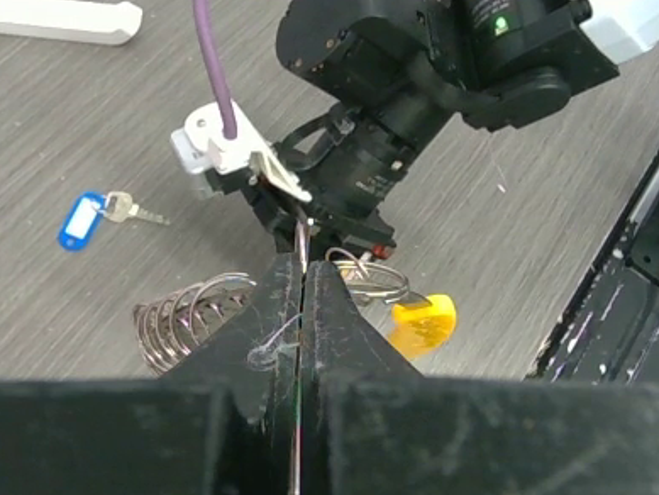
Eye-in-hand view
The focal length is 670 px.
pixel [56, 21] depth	53 cm
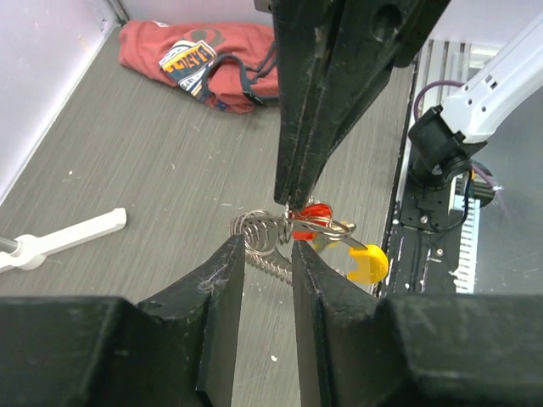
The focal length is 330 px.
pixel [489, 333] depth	3 cm
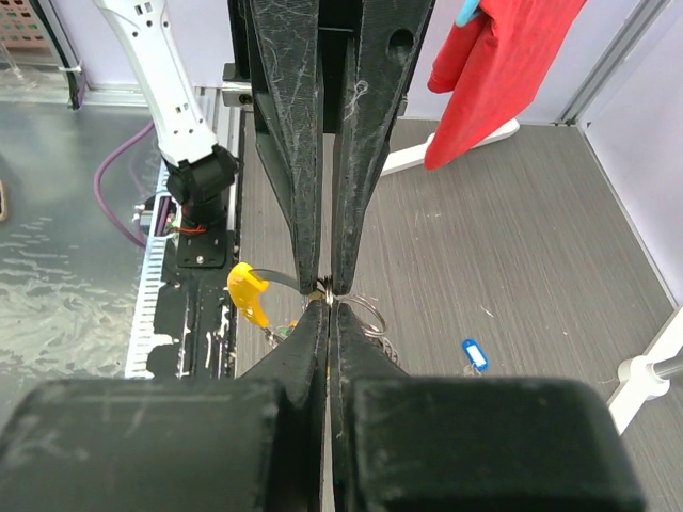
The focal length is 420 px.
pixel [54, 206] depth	64 cm
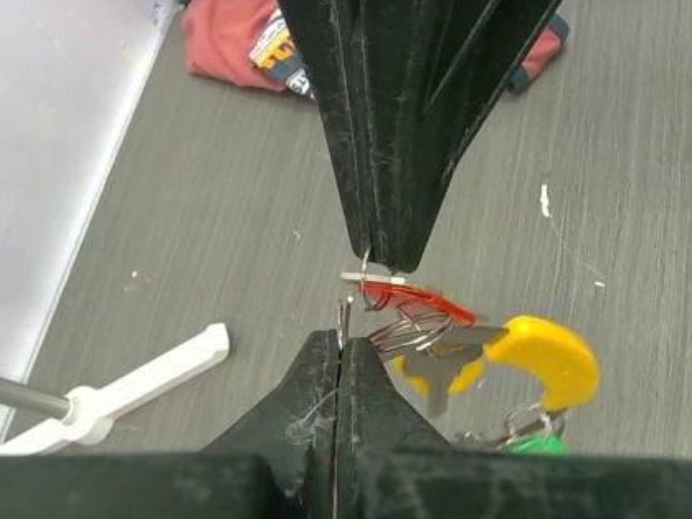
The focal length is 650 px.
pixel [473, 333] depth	16 cm
